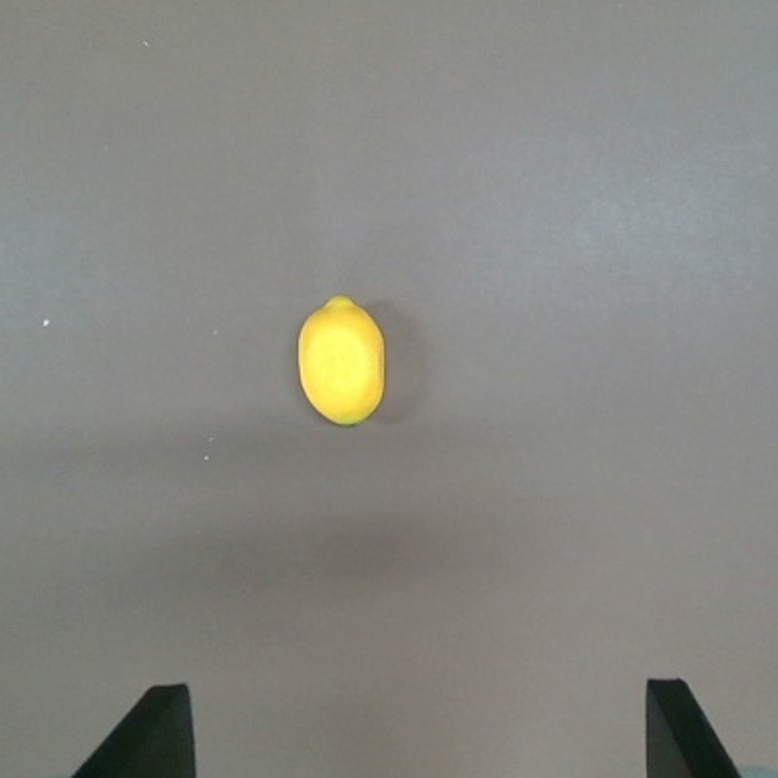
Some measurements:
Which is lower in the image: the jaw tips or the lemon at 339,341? the jaw tips
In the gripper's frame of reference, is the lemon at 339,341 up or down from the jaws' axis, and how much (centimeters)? 7 up
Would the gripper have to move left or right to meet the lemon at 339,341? left
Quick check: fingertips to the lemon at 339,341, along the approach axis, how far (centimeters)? 37
